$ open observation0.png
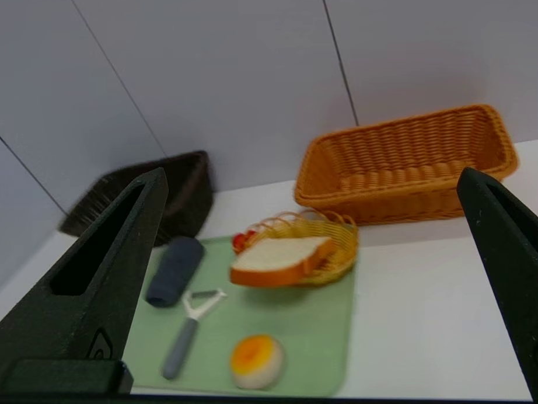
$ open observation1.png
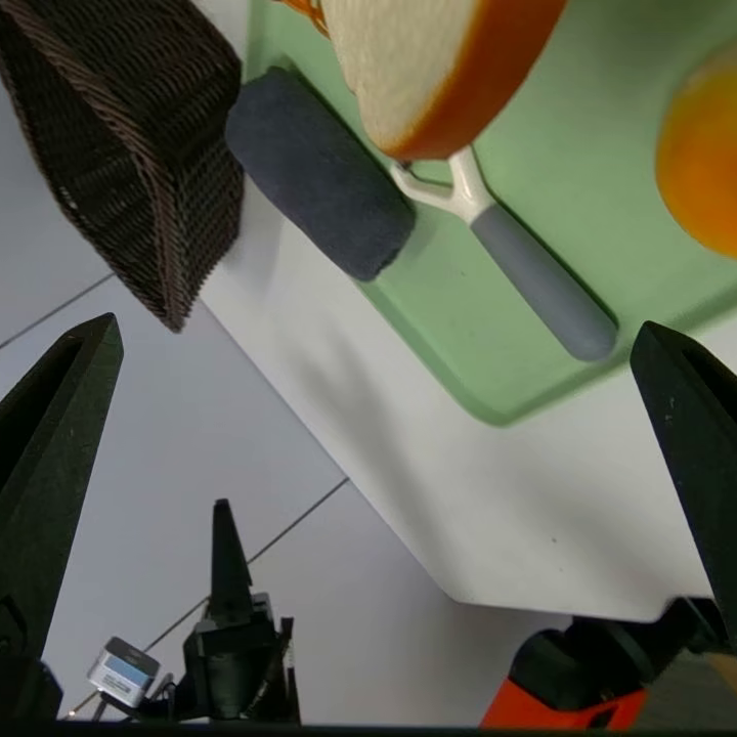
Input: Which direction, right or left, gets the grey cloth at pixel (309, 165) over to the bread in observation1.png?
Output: right
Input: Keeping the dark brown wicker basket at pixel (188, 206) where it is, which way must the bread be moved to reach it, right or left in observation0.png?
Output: left
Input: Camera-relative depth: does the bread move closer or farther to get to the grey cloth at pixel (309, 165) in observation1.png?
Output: farther
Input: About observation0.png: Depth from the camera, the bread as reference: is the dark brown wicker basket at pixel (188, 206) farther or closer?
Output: farther
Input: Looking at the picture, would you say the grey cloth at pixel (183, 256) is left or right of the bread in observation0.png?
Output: left
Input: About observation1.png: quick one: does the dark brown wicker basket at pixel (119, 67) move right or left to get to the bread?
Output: right
